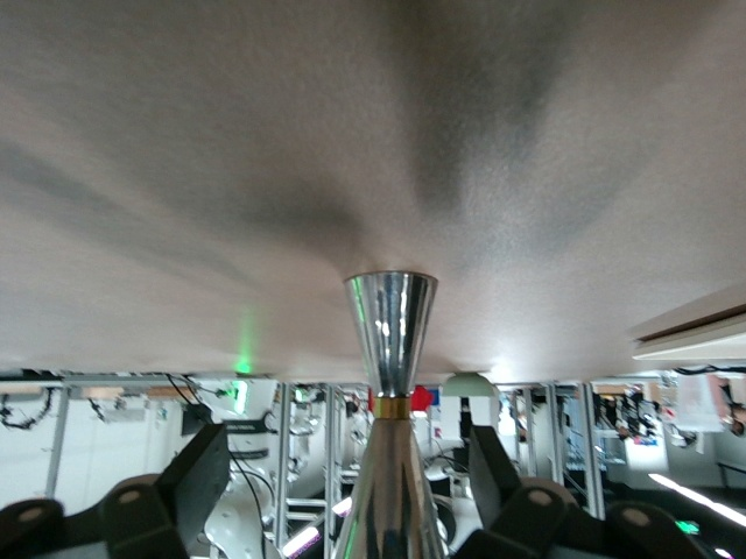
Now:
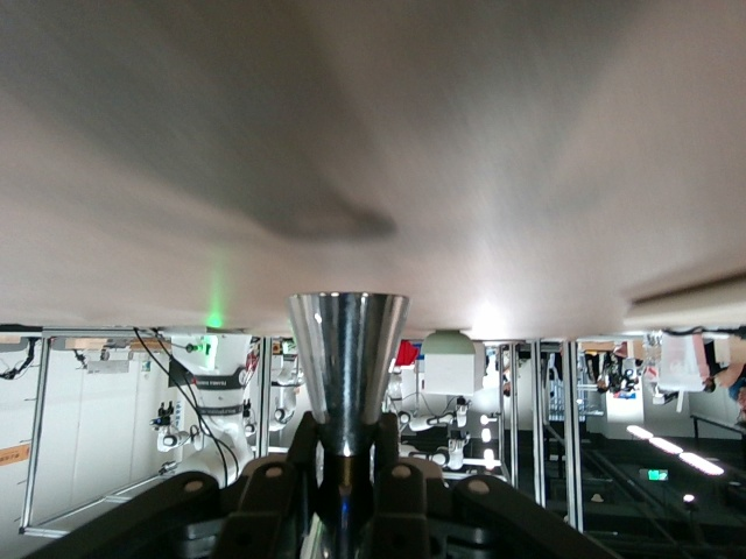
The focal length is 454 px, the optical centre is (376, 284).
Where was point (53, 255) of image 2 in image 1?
[197, 307]
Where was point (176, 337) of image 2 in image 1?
[206, 382]
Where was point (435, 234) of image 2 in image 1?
[488, 290]
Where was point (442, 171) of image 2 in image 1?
[506, 256]
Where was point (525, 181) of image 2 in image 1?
[554, 260]
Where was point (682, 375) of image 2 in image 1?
[700, 415]
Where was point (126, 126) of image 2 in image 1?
[344, 239]
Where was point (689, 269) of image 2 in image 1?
[675, 311]
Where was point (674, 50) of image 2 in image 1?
[628, 212]
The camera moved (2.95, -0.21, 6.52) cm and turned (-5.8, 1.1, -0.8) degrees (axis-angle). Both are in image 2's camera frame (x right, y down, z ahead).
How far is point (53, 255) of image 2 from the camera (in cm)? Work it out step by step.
In image 1: (197, 307)
Lens distortion: small
Without the rotation = (197, 307) rotated by (5.8, -1.1, 0.8) degrees = (187, 258)
Parallax in x = 187 − 53 = 134 px
Pixels from centre = 187 − 376 = -189 px
Depth = (focal length × move right − pixels from centre × move ahead) / parallax = (454 × 2.95 − (-189) × 6.52) / 134 = (1339.3 − (-1232.28)) / 134 = 2571.58 / 134 = 19.2 cm
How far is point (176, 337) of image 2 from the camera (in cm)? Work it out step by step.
In image 1: (206, 382)
Lens distortion: small
Without the rotation = (206, 382) rotated by (5.8, -1.1, 0.8) degrees = (198, 333)
Parallax in x = 198 − 176 = 22 px
Pixels from centre = 198 − 376 = -178 px
Depth = (focal length × move right − pixels from centre × move ahead) / parallax = (454 × 2.95 − (-178) × 6.52) / 22 = (1339.3 − (-1160.56)) / 22 = 2499.86 / 22 = 113.6 cm
